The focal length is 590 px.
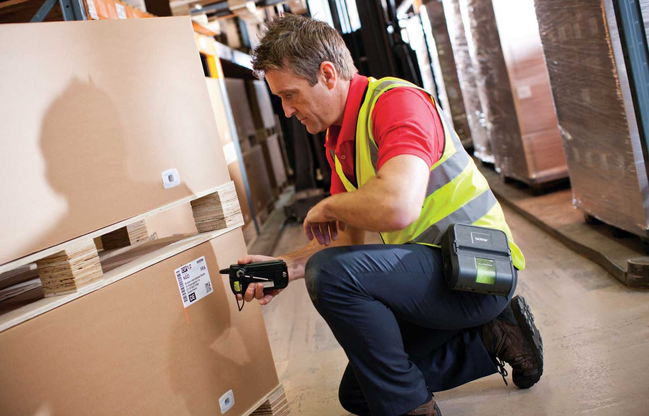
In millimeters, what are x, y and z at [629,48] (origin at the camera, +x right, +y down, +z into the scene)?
(1420, -742, 2757)

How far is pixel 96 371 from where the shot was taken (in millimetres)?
1577

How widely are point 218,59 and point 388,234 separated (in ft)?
16.3

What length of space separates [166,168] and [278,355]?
157 cm

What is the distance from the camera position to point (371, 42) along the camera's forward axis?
238 inches

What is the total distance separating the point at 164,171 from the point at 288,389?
1267 millimetres

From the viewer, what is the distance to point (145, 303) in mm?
1731

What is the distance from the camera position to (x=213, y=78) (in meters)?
6.04

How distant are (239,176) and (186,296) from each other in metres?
4.64

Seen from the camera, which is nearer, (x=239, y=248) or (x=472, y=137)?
(x=239, y=248)

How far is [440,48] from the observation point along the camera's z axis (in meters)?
8.13

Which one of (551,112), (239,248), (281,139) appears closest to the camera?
(239,248)

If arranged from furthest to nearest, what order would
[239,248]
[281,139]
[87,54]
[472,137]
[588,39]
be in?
[281,139], [472,137], [588,39], [239,248], [87,54]

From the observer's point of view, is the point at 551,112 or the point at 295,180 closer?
the point at 551,112

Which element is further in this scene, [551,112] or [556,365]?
[551,112]

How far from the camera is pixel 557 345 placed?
8.01ft

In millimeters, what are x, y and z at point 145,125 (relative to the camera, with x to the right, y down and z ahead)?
(-552, -254, 1831)

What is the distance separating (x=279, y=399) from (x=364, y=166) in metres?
0.92

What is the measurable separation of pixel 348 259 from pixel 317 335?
154 centimetres

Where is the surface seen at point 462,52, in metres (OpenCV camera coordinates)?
(1.50, -1.69, 6.43)

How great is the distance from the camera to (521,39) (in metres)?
4.76

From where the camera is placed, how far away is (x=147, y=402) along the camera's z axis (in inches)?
66.7

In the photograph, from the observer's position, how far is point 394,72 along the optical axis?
5989mm
